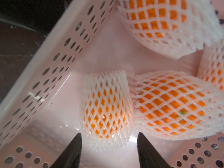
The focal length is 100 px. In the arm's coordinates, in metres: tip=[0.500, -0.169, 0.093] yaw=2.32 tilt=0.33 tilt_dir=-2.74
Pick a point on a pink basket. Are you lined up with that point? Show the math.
Pink basket: pixel (56, 68)
Going straight down, the gripper lands at: (107, 128)
Offset right in the picture ~ -0.050 m
Offset up in the picture ~ 0.063 m
Picture right, in the arm's axes = (cos(yaw), sin(yaw)) = (cos(2.32), sin(2.32)) = (-0.681, 0.732)
Picture up, in the arm's axes = (-sin(yaw), cos(yaw)) = (-0.732, -0.681)
Move = offset right * picture right + offset up * picture up = -0.050 * (-0.681, 0.732) + 0.063 * (-0.732, -0.681) = (-0.012, -0.080) m
Target = tip + move = (0.500, -0.169) + (-0.012, -0.080) = (0.488, -0.249) m
Length of the move = sqrt((-0.012)**2 + (-0.080)**2) = 0.081 m
Lined up (within 0.02 m)? 0.081 >= 0.02, so no
